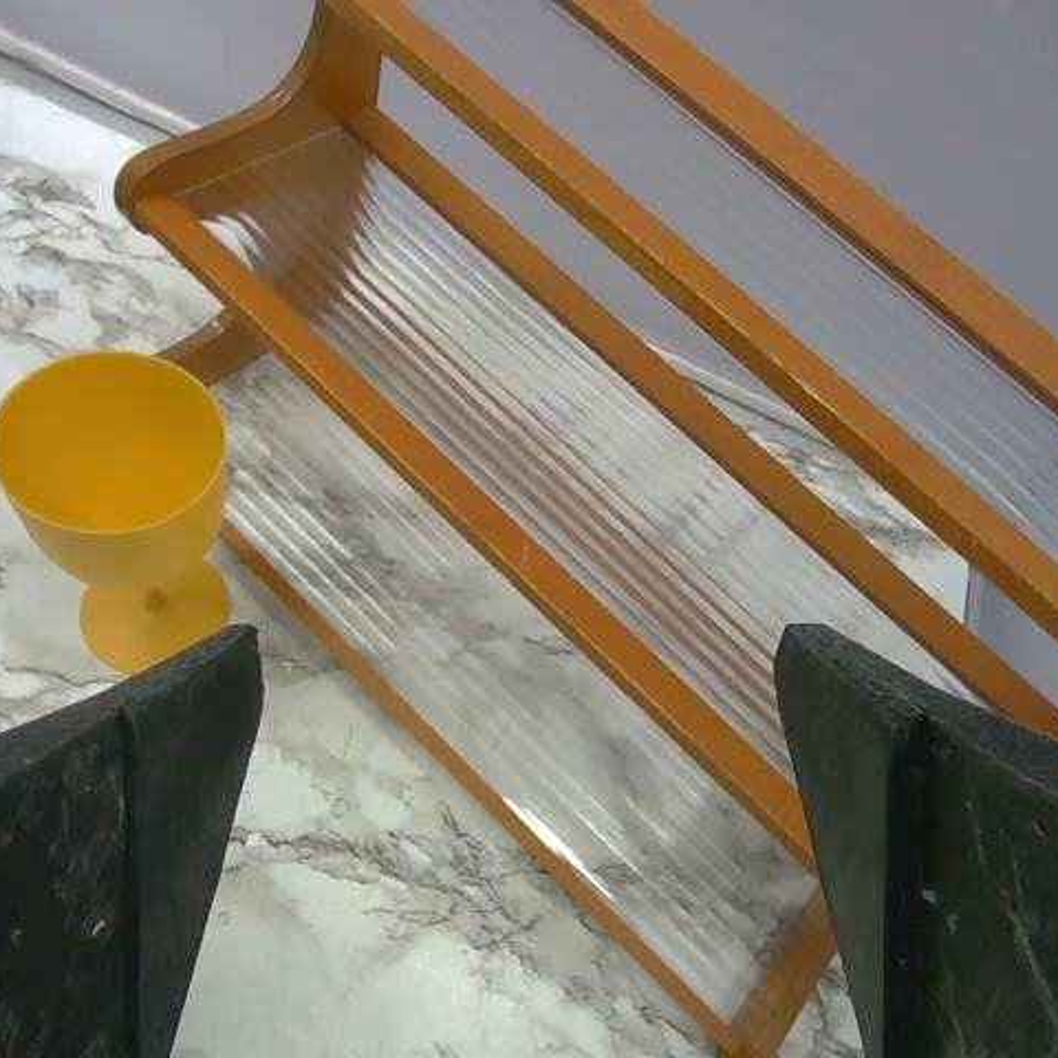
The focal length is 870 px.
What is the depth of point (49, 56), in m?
0.630
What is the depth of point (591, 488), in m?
0.574
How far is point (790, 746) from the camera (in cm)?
14.3
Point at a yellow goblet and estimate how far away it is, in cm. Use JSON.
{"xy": [106, 441], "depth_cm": 36.7}
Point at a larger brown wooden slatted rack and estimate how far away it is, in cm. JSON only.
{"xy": [503, 358], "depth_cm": 55.7}
